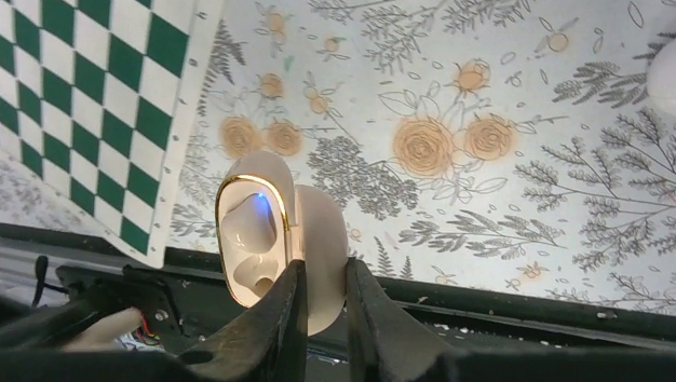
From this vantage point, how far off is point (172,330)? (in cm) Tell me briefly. Maybe 52.9 cm.
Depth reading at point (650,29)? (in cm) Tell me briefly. Approximately 23.1 cm.
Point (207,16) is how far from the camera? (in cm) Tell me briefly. 33.3 cm from the camera.
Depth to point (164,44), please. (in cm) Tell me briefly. Estimated at 36.0 cm.
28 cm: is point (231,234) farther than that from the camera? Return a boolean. false
